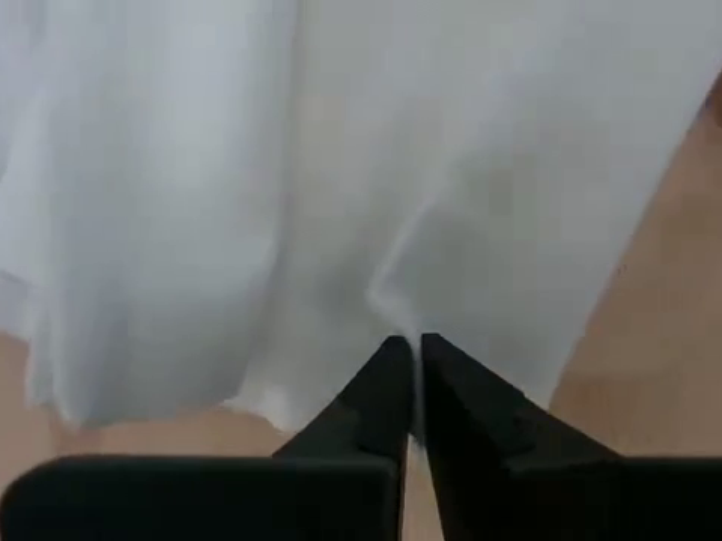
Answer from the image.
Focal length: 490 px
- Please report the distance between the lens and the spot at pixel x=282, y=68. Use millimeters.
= 120
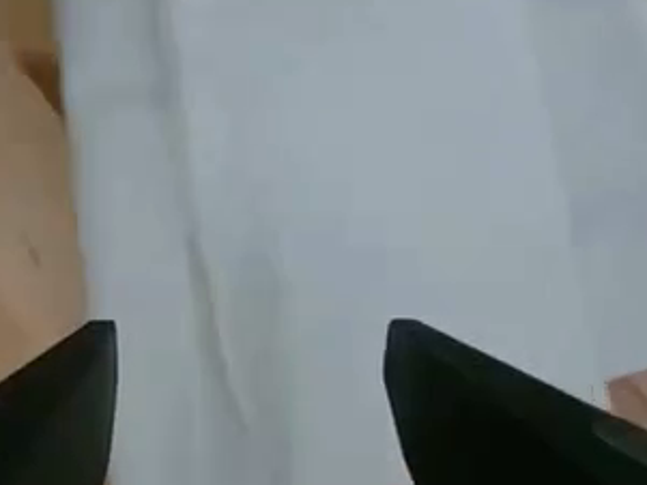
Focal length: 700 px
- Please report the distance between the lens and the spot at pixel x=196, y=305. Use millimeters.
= 190
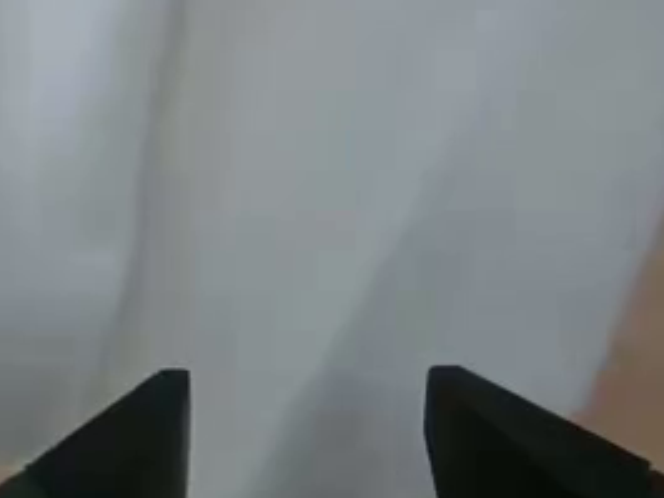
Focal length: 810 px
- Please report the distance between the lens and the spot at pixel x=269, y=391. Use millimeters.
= 143
